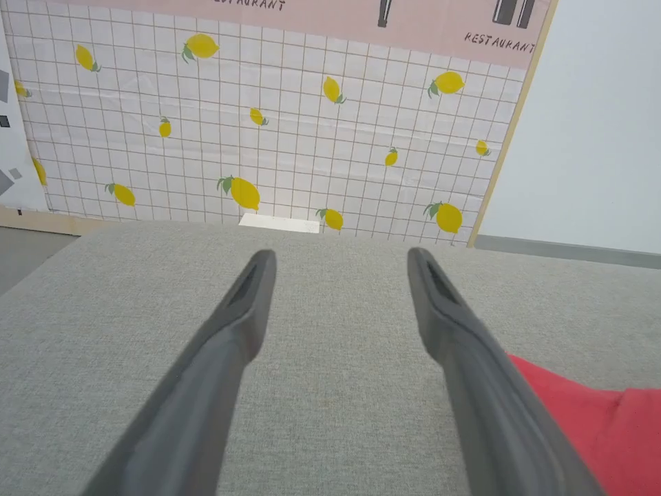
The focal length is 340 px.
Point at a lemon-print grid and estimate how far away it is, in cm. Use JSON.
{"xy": [311, 160], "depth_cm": 90.4}
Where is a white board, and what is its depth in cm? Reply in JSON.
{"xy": [635, 173], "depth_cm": 109.2}
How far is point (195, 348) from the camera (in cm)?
7.1
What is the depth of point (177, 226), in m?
0.441
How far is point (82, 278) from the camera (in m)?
0.327
